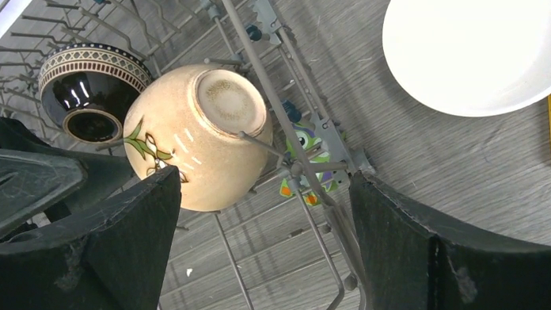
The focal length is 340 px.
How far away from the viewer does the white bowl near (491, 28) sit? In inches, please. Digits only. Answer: 8.7
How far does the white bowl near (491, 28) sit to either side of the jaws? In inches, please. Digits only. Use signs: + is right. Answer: 5.8
